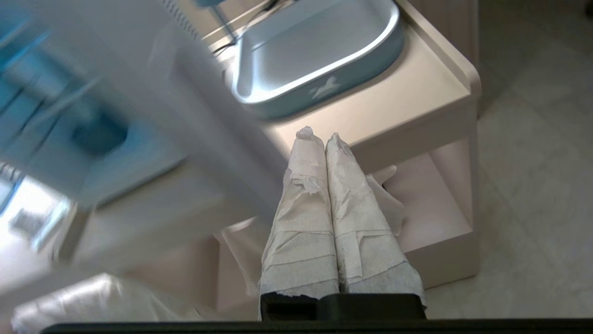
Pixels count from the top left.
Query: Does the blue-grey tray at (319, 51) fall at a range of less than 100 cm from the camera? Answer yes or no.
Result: Yes
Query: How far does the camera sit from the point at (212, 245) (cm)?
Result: 106.1 cm
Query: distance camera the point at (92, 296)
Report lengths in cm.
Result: 102.2 cm
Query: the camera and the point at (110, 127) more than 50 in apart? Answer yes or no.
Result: No
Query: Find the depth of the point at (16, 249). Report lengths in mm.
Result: 745 mm
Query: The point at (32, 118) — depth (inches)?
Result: 23.8 in
